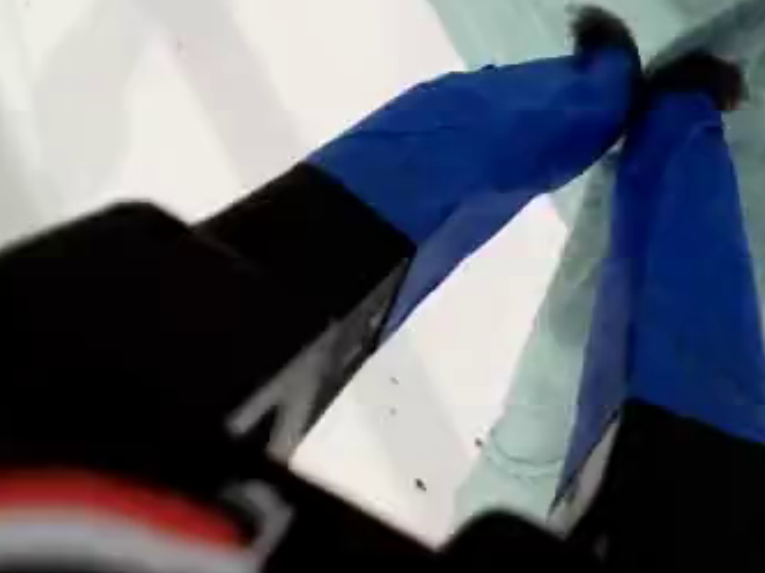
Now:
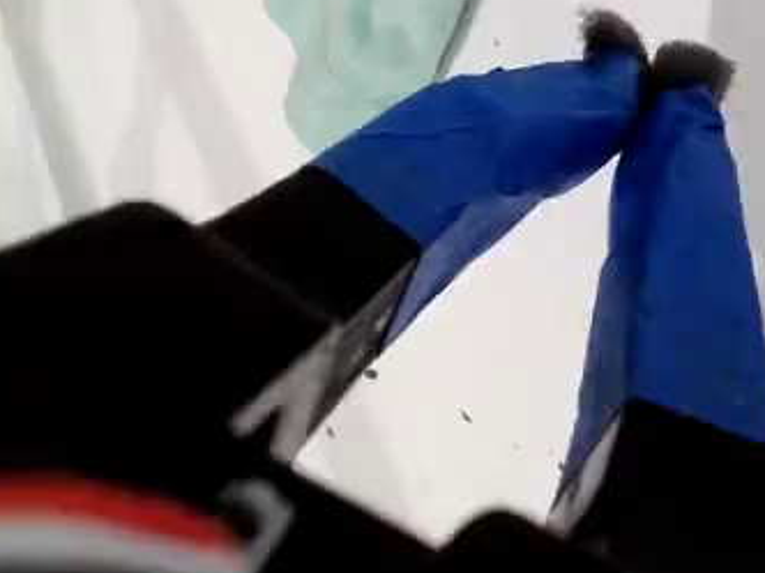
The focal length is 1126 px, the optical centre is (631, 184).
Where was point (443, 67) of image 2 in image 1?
hidden
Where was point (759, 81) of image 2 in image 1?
out of view
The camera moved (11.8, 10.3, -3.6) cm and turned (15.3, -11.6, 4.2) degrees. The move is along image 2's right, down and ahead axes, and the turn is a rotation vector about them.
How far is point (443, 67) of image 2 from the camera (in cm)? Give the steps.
Match in image 1: hidden, so can't triangulate
Depth by eye: about 28.0 cm
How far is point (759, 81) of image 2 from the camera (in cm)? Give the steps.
Match in image 1: out of view, so can't triangulate
Depth by eye: about 19.9 cm
